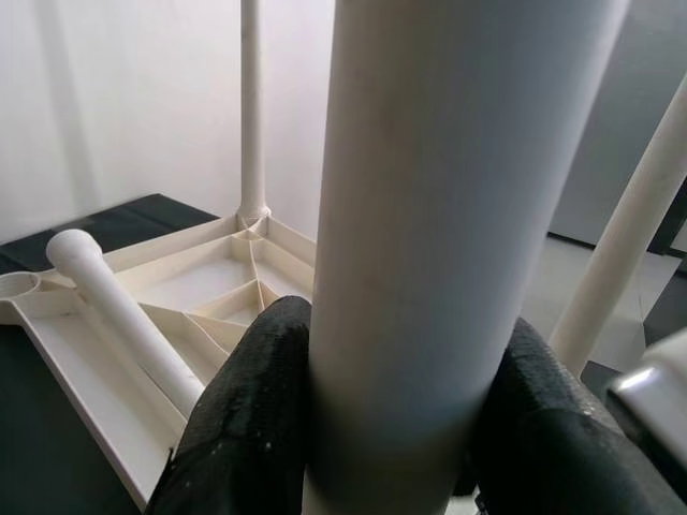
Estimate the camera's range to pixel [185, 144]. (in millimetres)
Roughly 807 mm.
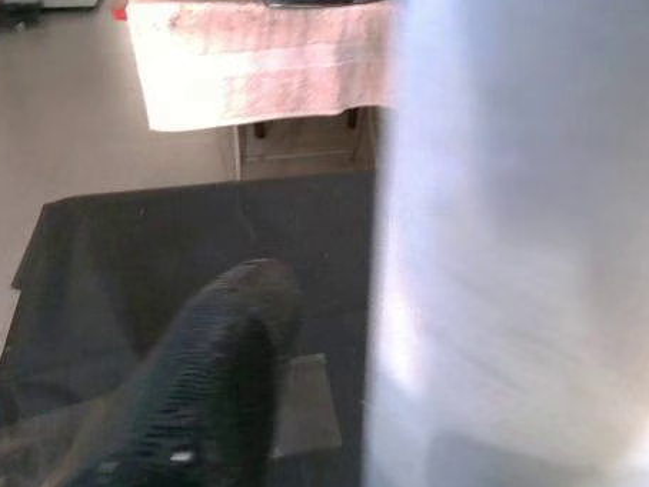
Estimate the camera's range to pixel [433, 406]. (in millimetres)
Roughly 61 mm.
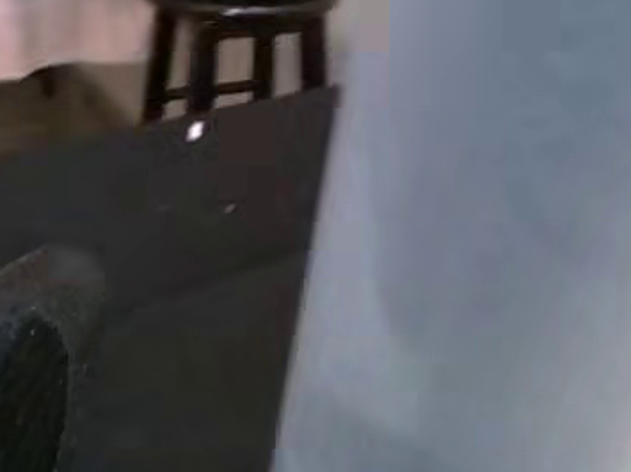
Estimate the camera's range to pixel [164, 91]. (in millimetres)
Roughly 861 mm.
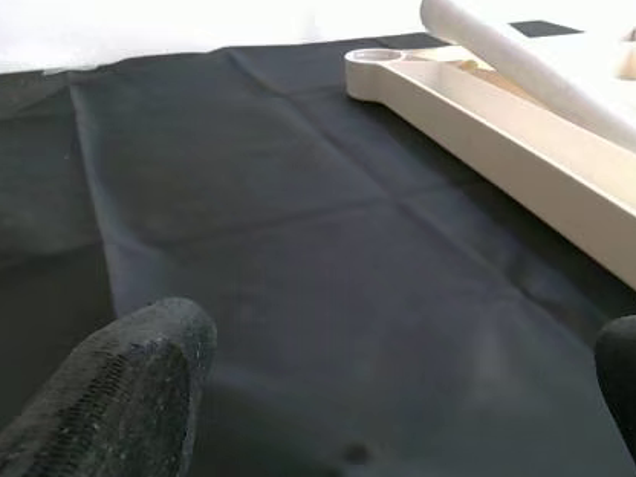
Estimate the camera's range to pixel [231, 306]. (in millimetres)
Roughly 296 mm.
